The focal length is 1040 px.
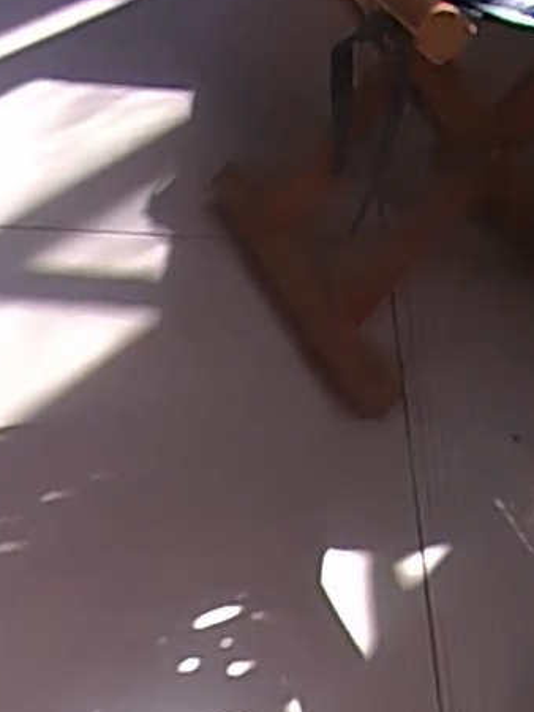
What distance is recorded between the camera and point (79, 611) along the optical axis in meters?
0.607

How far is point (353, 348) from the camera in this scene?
0.768 meters

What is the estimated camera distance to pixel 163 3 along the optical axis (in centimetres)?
125.0

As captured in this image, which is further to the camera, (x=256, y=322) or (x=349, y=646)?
(x=256, y=322)

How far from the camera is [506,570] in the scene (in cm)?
64.2

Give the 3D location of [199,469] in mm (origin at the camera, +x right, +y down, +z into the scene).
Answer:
(-45, 76, 696)

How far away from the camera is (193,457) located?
70.3cm

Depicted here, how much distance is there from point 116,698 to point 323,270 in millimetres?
399

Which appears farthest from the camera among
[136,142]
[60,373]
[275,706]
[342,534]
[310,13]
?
[310,13]

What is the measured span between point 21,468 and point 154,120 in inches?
18.57

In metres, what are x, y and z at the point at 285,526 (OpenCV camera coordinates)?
(0.012, 0.109, 0.659)

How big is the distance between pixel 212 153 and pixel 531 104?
1.107ft

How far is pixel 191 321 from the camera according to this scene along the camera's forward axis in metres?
0.812

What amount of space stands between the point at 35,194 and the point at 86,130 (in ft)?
0.397

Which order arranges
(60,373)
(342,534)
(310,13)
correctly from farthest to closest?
(310,13) → (60,373) → (342,534)

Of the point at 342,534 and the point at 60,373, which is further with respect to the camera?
the point at 60,373

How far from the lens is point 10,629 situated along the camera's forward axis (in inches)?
23.56

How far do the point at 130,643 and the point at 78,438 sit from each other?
6.81 inches

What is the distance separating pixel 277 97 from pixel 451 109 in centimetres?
51.5

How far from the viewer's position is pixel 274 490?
684mm

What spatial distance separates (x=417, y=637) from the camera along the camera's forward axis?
0.605 metres

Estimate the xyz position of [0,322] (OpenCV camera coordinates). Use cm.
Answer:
(-20.4, -2.5, 79.9)

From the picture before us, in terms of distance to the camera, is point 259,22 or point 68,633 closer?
point 68,633
